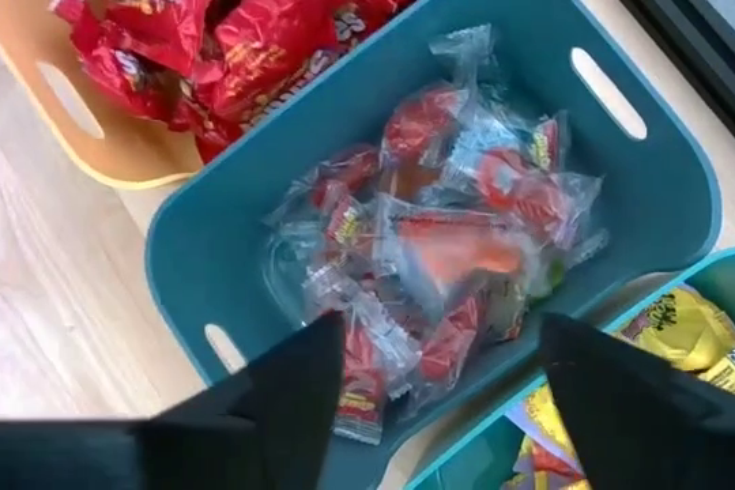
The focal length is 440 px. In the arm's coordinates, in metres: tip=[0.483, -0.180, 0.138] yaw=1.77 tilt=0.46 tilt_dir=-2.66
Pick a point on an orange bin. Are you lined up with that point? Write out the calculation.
Orange bin: pixel (123, 149)
Going straight down, the gripper lands at: (453, 306)
Offset right in the picture ≈ -0.158 m
Offset up in the picture ≈ 0.075 m
Picture right, in the arm's axes = (cos(yaw), sin(yaw)) = (cos(1.77), sin(1.77)) = (-0.198, 0.980)
Picture up, in the arm's axes = (-sin(yaw), cos(yaw)) = (-0.980, -0.198)
Move = offset right × picture right + offset up × picture up = -0.158 × (-0.198, 0.980) + 0.075 × (-0.980, -0.198) = (-0.042, -0.170) m
Target = tip + move = (0.483, -0.180) + (-0.042, -0.170) = (0.441, -0.350) m
Distance to move = √((-0.042)² + (-0.170)²) = 0.175 m
Lined up (within 0.02 m)? 0.175 ≥ 0.02, so no
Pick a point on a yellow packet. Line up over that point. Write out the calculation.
Yellow packet: pixel (682, 328)
Going straight down, the gripper lands at: (453, 306)
Offset right in the picture ≈ 0.104 m
Offset up in the picture ≈ -0.009 m
Picture right, in the arm's axes = (cos(yaw), sin(yaw)) = (cos(1.77), sin(1.77)) = (-0.198, 0.980)
Picture up, in the arm's axes = (-sin(yaw), cos(yaw)) = (-0.980, -0.198)
Move = offset right × picture right + offset up × picture up = 0.104 × (-0.198, 0.980) + (-0.009) × (-0.980, -0.198) = (-0.012, 0.104) m
Target = tip + move = (0.483, -0.180) + (-0.012, 0.104) = (0.471, -0.076) m
Distance to move = √((-0.012)² + 0.104²) = 0.105 m
Lined up to begin with (within 0.02 m)? 0.105 ≥ 0.02, so no
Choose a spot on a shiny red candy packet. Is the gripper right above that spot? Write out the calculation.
Shiny red candy packet: pixel (162, 22)
Going straight down, the gripper lands at: (453, 306)
Offset right in the picture ≈ -0.125 m
Offset up in the picture ≈ 0.124 m
Picture right, in the arm's axes = (cos(yaw), sin(yaw)) = (cos(1.77), sin(1.77)) = (-0.198, 0.980)
Picture up, in the arm's axes = (-sin(yaw), cos(yaw)) = (-0.980, -0.198)
Move = offset right × picture right + offset up × picture up = -0.125 × (-0.198, 0.980) + 0.124 × (-0.980, -0.198) = (-0.097, -0.147) m
Target = tip + move = (0.483, -0.180) + (-0.097, -0.147) = (0.386, -0.327) m
Distance to move = √((-0.097)² + (-0.147)²) = 0.176 m
Lined up (within 0.02 m)? 0.176 ≥ 0.02, so no
